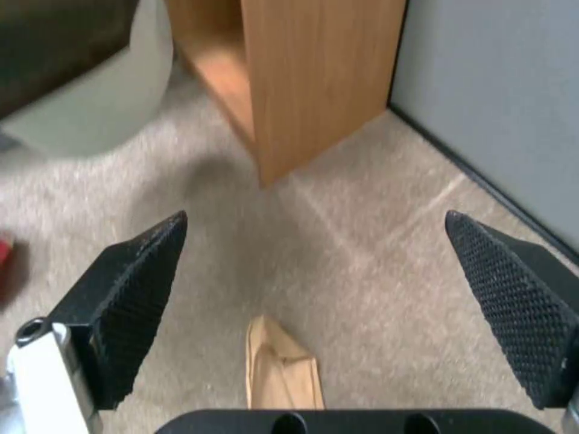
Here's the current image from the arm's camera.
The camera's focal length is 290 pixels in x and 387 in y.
(1) Can you tell me whether the spot at <115, 187> or the scrap at <281, 367> is closer to the camera? Reply in plain English.
Solution: The scrap at <281, 367> is closest.
(2) What's the distance from my viewpoint to the spot at <189, 402>? I need it in millimeters. Reply in plain English.
Solution: Roughly 348 millimeters from the viewpoint.
(3) Check whether the distance from the camera to the spot at <307, 260> exceeds 1000 millimeters. Answer yes or no.
Solution: no
(4) Compute the norm of the vector from the scrap at <281, 367> to the spot at <115, 187>. I need it in millimeters. Reply in plain English.
Solution: I'd say 398 millimeters.
(5) What's the range from the camera to the spot at <268, 43>? I need it in millimeters. Reply in plain English.
Solution: Close to 417 millimeters.
(6) the spot at <506, 284> vs the spot at <281, 166>, which is further away
Reply in plain English.
Solution: The spot at <281, 166>.
(7) How much is the distance from the spot at <84, 331> to the spot at <189, 402>? I need it in millimeters. Reply in plain English.
Solution: Roughly 324 millimeters in a straight line.
